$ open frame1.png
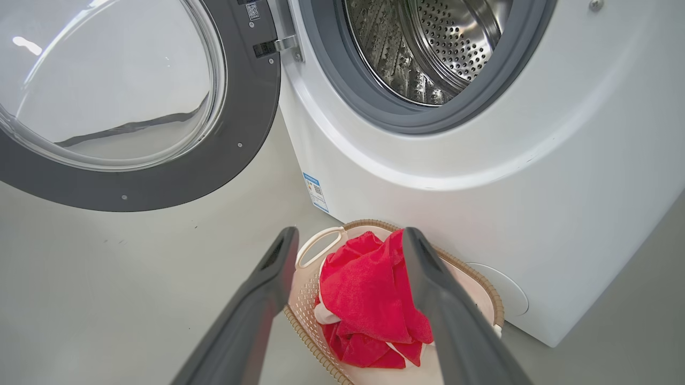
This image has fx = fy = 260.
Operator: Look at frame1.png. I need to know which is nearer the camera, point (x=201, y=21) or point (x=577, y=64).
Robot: Point (x=577, y=64) is nearer.
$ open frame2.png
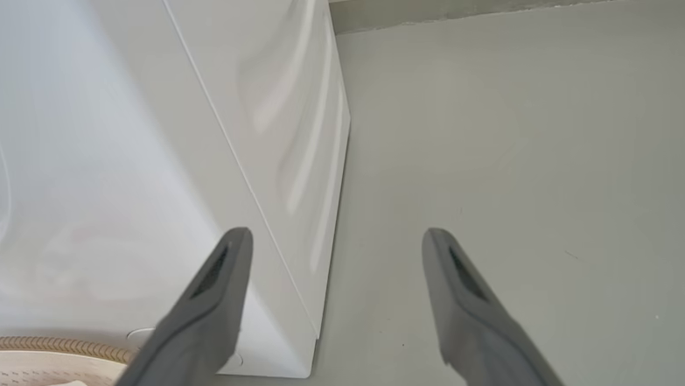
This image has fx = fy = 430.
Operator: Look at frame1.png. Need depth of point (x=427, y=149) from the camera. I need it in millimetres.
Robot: Around 391 millimeters.
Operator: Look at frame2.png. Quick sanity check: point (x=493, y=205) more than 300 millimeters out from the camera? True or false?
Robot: true
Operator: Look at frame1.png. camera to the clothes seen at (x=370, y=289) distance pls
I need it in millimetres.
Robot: Estimated at 383 millimeters.
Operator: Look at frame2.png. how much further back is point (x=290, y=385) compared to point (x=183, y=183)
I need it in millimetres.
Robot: 235 millimeters more distance.
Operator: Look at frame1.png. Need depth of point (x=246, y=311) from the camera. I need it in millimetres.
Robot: 70 millimeters from the camera.
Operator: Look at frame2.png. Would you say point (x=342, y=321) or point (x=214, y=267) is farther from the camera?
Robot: Farther: point (x=342, y=321)
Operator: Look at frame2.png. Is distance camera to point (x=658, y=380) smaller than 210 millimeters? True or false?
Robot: false
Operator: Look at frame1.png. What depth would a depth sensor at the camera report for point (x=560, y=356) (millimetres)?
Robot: I'd say 416 millimeters.
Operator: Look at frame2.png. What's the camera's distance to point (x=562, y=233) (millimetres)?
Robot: I'd estimate 560 millimeters.
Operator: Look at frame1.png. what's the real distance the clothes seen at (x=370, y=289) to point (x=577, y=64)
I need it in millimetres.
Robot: Around 335 millimeters.
